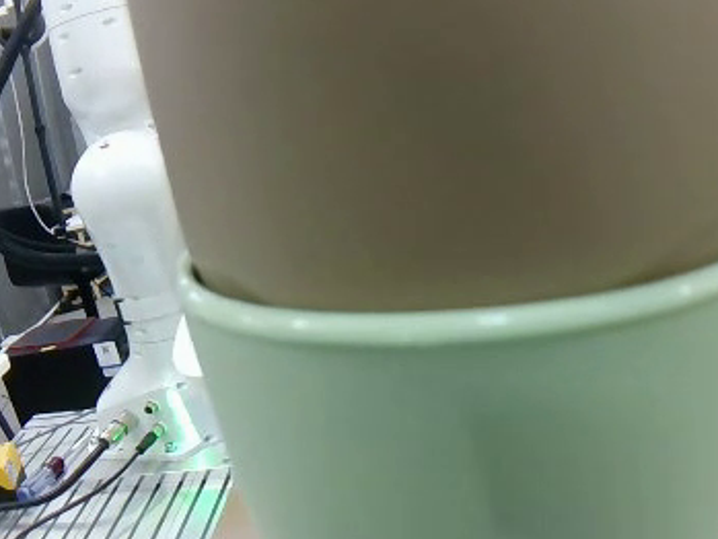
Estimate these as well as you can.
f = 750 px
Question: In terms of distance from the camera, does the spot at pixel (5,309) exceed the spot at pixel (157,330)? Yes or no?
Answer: yes

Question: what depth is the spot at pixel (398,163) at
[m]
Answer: 0.060 meters

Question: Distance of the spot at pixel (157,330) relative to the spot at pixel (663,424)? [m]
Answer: 0.849 meters

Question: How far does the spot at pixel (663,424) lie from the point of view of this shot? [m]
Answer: 0.064 meters

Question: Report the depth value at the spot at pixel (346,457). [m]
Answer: 0.069 meters

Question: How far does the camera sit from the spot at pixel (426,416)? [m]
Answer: 0.064 meters

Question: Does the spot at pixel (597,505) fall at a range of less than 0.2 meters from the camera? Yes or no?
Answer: yes

